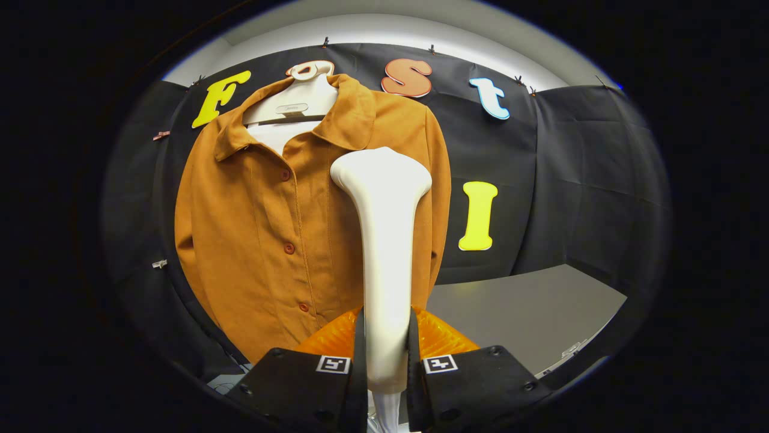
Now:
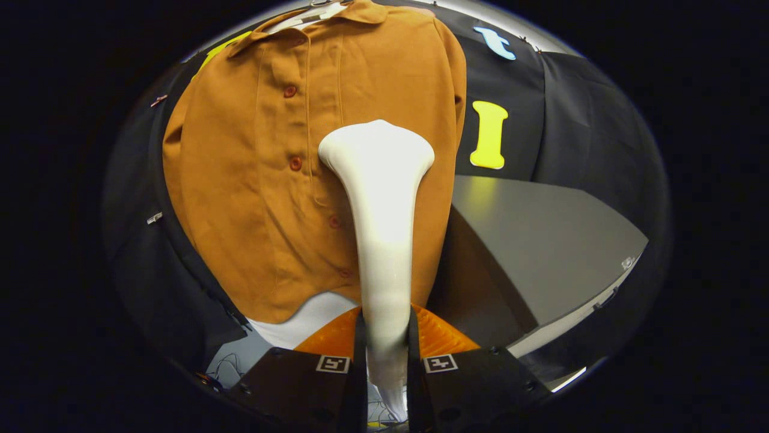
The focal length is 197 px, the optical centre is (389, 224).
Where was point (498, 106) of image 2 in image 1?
[488, 184]
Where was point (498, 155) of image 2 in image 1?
[486, 236]
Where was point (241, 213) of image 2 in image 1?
[261, 329]
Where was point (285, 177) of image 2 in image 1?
[295, 315]
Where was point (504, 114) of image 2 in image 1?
[494, 191]
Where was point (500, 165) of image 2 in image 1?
[487, 246]
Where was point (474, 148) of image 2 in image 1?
[463, 233]
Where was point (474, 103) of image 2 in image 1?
[465, 185]
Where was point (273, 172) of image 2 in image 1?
[285, 310]
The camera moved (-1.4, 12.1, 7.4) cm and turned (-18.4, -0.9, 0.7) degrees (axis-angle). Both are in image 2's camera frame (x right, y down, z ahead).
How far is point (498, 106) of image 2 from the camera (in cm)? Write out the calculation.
Match in image 1: (488, 184)
Lens distortion: too large to triangulate
Estimated depth ≈ 52.3 cm
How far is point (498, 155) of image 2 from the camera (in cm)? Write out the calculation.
Match in image 1: (486, 236)
Lens distortion: too large to triangulate
Estimated depth ≈ 63.9 cm
